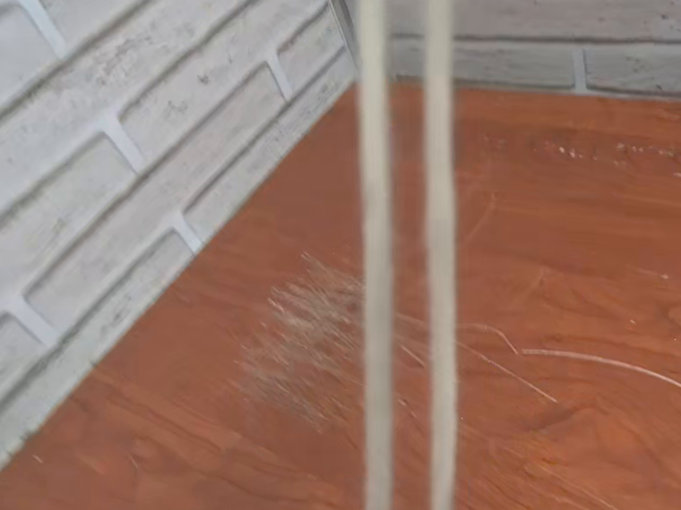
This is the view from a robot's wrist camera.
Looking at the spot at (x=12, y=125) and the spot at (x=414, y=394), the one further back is the spot at (x=12, y=125).
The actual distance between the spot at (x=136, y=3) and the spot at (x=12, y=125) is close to 130 mm.
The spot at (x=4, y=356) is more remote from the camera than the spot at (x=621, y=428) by 187 mm.
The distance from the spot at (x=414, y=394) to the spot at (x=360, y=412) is 36 mm.
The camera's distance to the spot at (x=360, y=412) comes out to 380 mm.
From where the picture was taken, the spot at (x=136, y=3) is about 526 mm away.
